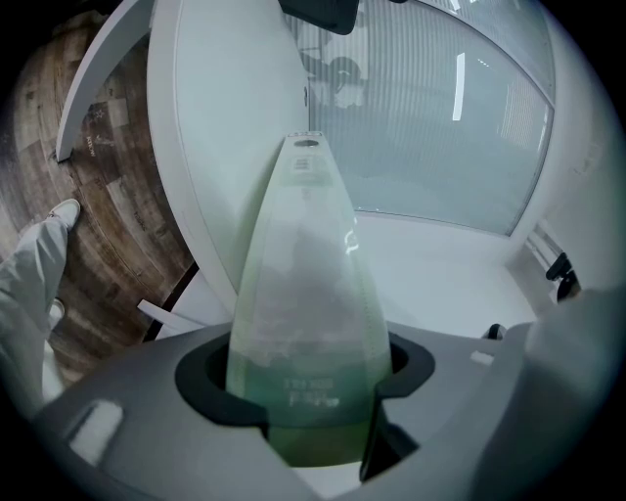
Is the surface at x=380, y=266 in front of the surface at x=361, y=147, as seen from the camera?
no
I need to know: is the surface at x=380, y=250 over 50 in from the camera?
no
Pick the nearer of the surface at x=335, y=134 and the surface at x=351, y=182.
surface at x=335, y=134
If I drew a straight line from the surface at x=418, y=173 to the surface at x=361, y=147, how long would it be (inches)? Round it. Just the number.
11
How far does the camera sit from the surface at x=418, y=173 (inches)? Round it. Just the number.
21
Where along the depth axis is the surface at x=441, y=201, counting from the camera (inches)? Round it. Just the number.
23
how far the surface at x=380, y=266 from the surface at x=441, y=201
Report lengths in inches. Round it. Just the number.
19
